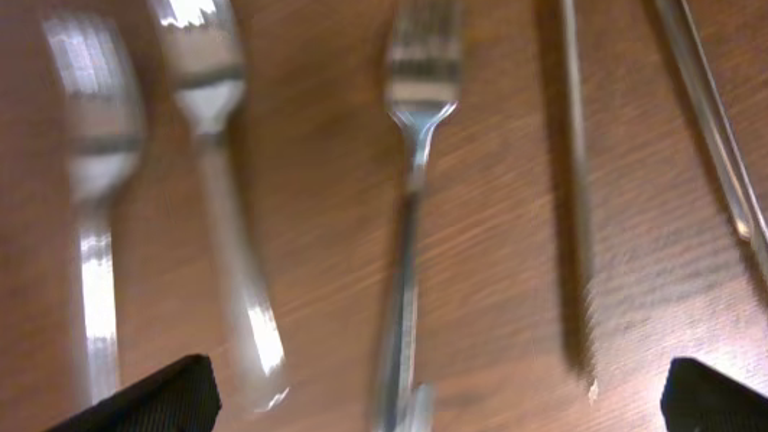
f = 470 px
Which of the gripper's sides, right or left, faces the thin metal utensil at (x=751, y=226) from the wrist camera's view?
A. left B. right
B
Seen from the wrist camera, if the thin metal utensil at (x=751, y=226) were carried over to a box held by the gripper, which way would the thin metal utensil at (x=751, y=226) move, left or right?
A. right B. left
B
